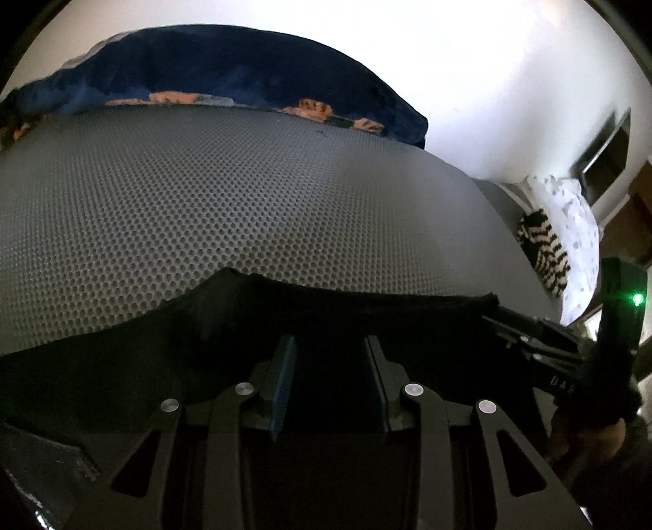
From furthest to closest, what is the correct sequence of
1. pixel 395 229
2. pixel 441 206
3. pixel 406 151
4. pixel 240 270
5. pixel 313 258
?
pixel 406 151, pixel 441 206, pixel 395 229, pixel 313 258, pixel 240 270

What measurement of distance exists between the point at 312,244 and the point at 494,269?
0.279 metres

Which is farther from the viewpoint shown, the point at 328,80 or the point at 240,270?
the point at 328,80

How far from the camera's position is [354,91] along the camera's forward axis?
284 mm

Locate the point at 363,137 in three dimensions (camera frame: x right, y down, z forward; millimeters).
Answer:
(53, -210, 340)

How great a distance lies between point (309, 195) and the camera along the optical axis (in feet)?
0.704

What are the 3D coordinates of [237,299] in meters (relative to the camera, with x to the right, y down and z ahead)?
(-0.047, 0.012, 0.124)

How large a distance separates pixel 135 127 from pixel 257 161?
15.2 cm

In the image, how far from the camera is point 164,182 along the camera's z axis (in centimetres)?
15.8

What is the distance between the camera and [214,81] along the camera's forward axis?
20.3 cm

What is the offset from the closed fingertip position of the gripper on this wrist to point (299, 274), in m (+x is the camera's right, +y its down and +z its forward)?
(-0.019, -0.036, 0.036)

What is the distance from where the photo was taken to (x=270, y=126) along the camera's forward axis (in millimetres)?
257

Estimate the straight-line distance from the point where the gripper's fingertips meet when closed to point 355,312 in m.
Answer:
0.031

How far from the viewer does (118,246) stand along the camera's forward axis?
0.391ft

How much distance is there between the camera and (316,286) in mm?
167

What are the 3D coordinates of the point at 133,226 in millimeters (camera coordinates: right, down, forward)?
(-133, -34, 131)

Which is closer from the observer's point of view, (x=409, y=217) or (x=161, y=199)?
(x=161, y=199)

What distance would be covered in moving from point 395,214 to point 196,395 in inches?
9.47

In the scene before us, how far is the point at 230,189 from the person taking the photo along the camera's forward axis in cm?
18.1

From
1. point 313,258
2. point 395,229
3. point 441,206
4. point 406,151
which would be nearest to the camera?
point 313,258

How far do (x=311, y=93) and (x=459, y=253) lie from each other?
277 mm

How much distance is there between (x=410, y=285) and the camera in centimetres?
20.9

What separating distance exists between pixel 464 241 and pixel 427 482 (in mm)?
319

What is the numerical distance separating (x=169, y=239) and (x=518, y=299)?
421 millimetres

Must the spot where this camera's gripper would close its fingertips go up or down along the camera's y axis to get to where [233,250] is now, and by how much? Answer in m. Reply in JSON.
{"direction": "up", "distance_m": 0.051}

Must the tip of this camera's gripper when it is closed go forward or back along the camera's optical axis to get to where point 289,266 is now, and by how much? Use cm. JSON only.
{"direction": "forward", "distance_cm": 3.7}

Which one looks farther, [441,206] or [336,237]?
[441,206]
